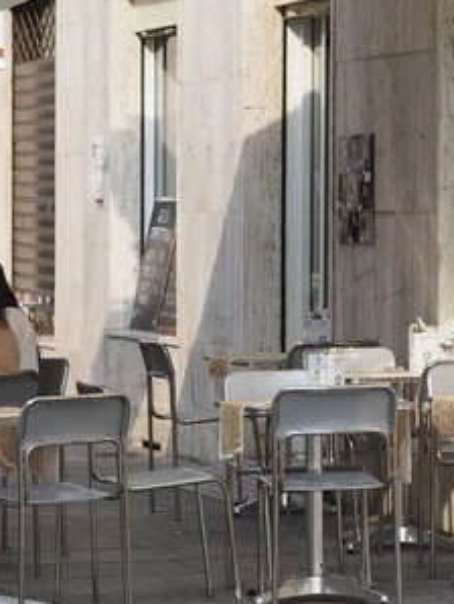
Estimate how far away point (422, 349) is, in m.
12.78
